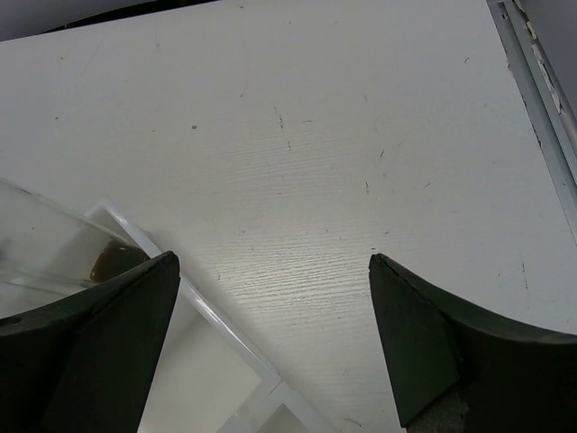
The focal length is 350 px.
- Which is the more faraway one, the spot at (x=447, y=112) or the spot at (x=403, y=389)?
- Probably the spot at (x=447, y=112).
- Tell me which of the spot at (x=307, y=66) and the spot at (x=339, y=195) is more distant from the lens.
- The spot at (x=307, y=66) is further away.
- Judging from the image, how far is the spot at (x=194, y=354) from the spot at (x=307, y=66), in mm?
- I'd say 367 mm.
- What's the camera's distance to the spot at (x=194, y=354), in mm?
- I'd estimate 352 mm.
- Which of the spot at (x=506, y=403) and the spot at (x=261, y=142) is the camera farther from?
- I think the spot at (x=261, y=142).
